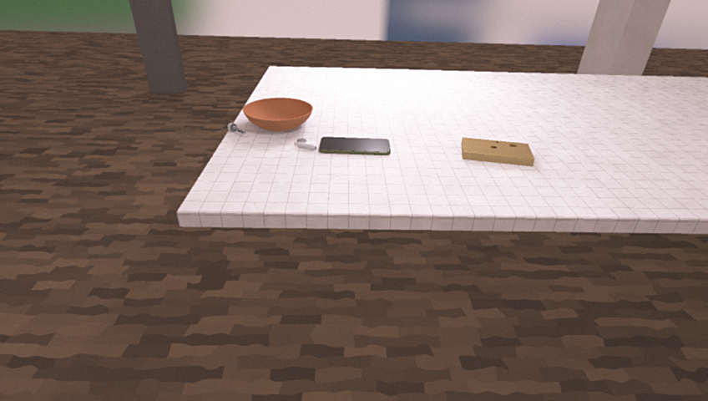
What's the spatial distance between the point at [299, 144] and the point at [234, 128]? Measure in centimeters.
16.1 cm
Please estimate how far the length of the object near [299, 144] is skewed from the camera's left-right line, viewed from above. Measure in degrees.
22 deg
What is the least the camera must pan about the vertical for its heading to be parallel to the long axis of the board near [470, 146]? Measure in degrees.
80 deg
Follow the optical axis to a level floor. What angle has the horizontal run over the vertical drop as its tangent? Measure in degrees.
58 deg
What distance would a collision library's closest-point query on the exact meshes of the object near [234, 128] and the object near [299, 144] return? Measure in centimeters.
11.5 cm
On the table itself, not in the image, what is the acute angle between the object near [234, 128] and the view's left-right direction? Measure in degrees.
38 deg
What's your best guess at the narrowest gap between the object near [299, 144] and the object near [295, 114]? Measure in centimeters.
5.2 cm
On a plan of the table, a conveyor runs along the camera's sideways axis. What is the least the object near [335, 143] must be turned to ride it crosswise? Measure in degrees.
90 deg
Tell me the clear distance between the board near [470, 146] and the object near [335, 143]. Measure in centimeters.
13.9 cm
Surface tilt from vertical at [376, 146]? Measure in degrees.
90 deg
